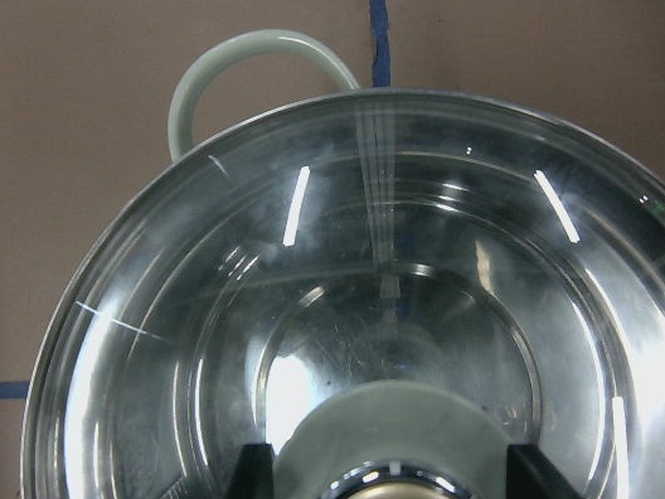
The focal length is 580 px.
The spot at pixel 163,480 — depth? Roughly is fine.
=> around 23 cm
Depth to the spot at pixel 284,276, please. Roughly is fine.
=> around 26 cm
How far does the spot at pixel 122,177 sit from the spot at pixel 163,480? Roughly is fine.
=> around 18 cm
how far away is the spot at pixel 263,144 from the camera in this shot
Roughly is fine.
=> around 20 cm
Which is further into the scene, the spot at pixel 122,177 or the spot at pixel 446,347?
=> the spot at pixel 122,177
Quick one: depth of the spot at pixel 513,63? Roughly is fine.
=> around 31 cm
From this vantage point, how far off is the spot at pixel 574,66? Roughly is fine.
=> around 31 cm
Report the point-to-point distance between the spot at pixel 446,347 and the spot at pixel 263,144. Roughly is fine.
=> around 14 cm
